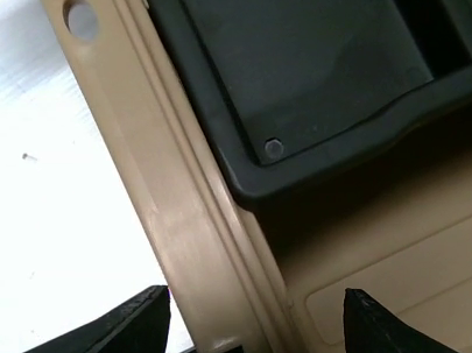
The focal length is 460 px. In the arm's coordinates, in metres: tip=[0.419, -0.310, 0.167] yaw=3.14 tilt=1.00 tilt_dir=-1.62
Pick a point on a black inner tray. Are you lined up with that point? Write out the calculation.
Black inner tray: at (309, 62)
Spot straight below the gripper: (254, 298)
Error right in the picture ≈ 0.021 m
Error up in the picture ≈ 0.091 m
Picture right, in the arm's axes = (cos(yaw), sin(yaw)) = (cos(3.14), sin(3.14)) = (-1.000, 0.002)
Picture up, in the arm's axes = (-sin(yaw), cos(yaw)) = (-0.002, -1.000)
Move = error right × picture right + error up × picture up = 0.021 × (-1.000, 0.002) + 0.091 × (-0.002, -1.000) = (-0.021, -0.091) m
Target = tip + move = (0.419, -0.310) + (-0.021, -0.091) = (0.398, -0.401) m
Distance to move = √((-0.021)² + (-0.091)²) = 0.093 m
Lined up (within 0.02 m)? 0.093 ≥ 0.02, so no
